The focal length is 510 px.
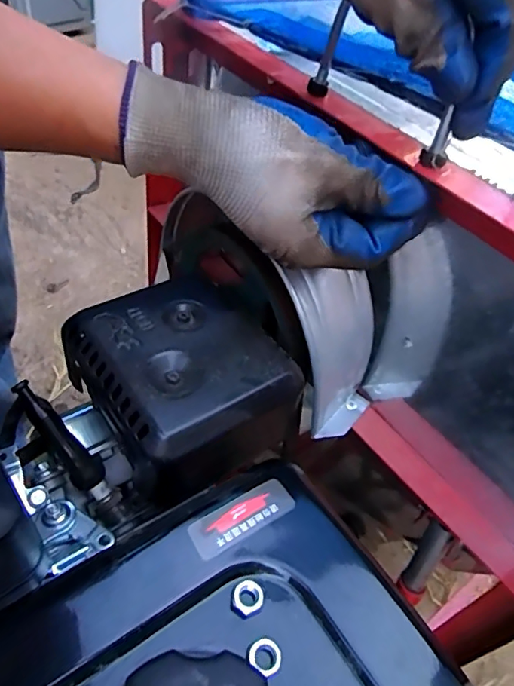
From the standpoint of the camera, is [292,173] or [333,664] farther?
[292,173]

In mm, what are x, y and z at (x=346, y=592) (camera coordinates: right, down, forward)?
(41, 113, 233)

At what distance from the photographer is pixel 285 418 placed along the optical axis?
1.278ft

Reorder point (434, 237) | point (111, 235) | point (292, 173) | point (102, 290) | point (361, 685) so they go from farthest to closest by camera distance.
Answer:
point (111, 235)
point (102, 290)
point (434, 237)
point (292, 173)
point (361, 685)

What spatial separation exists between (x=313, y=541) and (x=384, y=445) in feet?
0.50

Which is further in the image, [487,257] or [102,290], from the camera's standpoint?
[102,290]

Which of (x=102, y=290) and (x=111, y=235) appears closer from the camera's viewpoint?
(x=102, y=290)

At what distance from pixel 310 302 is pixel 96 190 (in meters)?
1.22

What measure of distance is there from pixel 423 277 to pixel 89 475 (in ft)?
0.90

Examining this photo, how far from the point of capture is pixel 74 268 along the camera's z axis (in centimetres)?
120.0

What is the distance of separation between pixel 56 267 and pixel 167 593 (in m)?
1.10

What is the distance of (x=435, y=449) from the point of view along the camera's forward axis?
1.255 feet

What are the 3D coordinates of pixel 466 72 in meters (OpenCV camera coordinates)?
(0.092, -0.119, 0.226)

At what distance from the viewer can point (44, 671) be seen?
0.20 metres

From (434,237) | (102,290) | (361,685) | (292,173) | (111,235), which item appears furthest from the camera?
(111,235)

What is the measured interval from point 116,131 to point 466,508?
1.051ft

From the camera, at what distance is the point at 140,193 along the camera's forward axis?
1383mm

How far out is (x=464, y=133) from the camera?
0.825ft

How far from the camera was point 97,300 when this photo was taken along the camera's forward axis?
1.16 m

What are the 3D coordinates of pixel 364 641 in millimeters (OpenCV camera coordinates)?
(46, 128, 220)

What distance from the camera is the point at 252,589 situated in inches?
8.78

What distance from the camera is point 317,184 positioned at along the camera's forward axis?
24.8 centimetres

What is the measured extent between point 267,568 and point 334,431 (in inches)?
6.39
